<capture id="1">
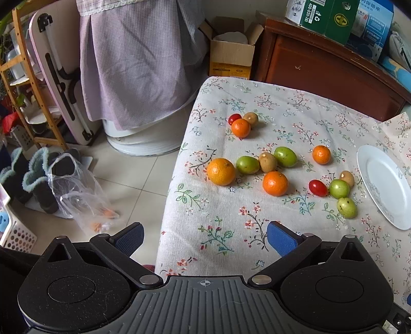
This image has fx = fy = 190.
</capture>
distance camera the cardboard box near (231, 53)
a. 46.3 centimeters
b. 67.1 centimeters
a
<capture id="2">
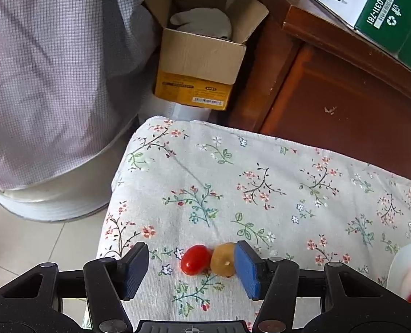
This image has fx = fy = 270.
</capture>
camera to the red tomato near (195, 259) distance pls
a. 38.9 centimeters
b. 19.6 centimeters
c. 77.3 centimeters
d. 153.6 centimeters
b
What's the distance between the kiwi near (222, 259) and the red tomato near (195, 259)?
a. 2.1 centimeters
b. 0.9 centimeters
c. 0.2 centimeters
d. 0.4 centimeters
a
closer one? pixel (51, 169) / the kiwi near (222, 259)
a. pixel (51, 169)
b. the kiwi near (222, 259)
b
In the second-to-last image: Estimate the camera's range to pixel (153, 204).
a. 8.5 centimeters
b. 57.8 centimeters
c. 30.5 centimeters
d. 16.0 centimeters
b
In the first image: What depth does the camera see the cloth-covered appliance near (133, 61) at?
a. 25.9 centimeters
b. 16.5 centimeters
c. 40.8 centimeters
c
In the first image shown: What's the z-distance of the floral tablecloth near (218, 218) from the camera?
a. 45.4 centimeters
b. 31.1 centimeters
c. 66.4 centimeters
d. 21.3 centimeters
d
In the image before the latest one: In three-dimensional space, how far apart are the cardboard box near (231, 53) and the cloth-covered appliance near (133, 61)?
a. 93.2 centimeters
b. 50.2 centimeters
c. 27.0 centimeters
c
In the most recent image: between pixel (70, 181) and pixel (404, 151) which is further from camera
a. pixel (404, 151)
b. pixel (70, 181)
b
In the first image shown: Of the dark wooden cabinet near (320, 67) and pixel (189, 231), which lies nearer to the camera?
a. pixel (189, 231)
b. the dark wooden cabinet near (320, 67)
a
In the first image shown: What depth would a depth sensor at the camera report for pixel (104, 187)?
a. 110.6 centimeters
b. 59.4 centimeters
b
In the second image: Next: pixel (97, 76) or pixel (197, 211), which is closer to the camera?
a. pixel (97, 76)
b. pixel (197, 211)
b
